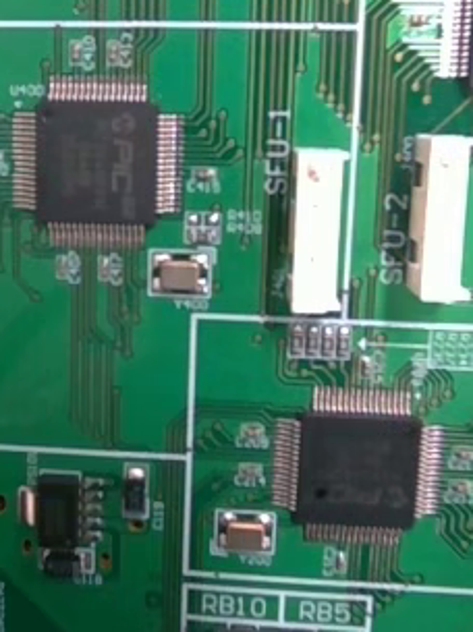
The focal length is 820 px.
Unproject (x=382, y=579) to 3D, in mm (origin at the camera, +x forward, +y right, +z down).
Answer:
(74, 12, 22)

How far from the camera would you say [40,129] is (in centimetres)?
6.3

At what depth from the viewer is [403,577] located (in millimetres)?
74

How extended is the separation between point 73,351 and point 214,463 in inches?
0.60

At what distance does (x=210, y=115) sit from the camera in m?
0.064

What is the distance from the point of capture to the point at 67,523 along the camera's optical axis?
7.1 cm

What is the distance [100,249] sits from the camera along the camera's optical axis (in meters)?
0.066

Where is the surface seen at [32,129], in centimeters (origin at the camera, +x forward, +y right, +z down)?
(6.4, -1.7, -1.5)

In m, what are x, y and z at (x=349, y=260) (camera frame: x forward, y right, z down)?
(0.067, 0.009, -0.005)

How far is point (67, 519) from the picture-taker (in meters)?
0.071

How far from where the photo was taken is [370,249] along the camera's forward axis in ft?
0.219

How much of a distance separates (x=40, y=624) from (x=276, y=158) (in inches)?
1.85

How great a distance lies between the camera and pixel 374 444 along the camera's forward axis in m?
0.070

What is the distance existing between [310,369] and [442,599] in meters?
0.024

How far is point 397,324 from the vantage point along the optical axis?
0.224ft

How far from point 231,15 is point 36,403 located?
3.6cm
